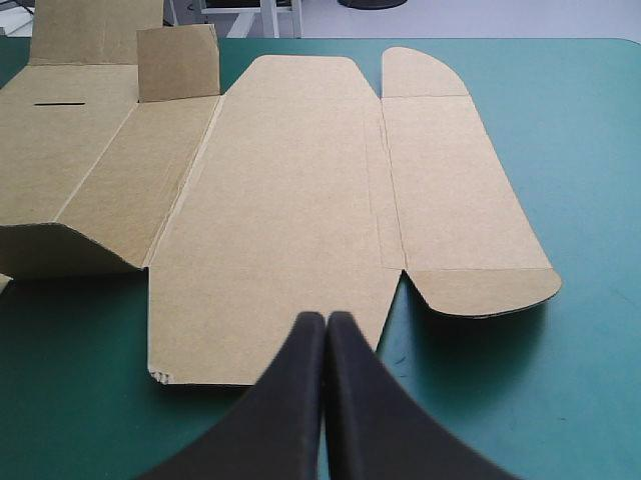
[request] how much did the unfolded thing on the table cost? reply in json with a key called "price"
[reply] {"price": "can't tell from the photo"}
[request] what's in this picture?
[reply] an unfolded, flattened-out box lies on a shiny teal-green surface, with a dark gripper poking in from the bottom edge.
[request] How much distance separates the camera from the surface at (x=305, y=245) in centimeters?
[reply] approximately 37.6 centimetres
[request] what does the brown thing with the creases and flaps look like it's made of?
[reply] it looks like it's made of cardboard.
